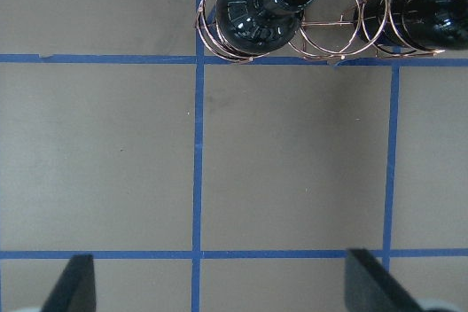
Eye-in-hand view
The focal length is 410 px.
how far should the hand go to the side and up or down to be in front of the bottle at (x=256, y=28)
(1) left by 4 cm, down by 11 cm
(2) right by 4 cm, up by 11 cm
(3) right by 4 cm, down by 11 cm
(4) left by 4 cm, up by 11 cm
(2) right by 4 cm, up by 11 cm

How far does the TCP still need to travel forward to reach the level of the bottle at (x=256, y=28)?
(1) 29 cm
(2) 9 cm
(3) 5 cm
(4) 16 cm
(4) 16 cm

